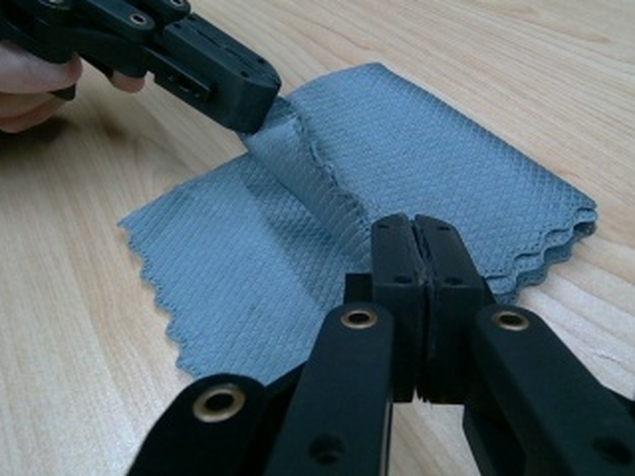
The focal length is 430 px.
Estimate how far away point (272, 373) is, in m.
0.11
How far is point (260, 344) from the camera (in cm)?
12.4
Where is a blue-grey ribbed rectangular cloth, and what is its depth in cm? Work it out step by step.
Location: (251, 240)
Endpoints: (146, 279), (521, 154)
Size in the image = √((521 - 146)² + (279 - 154)²) = 395 px
True size ≈ 14.2 cm
Distance = focal length × true size / size in the image = 430 × 14.2 / 395 = 15.5 cm
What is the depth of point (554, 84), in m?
0.21
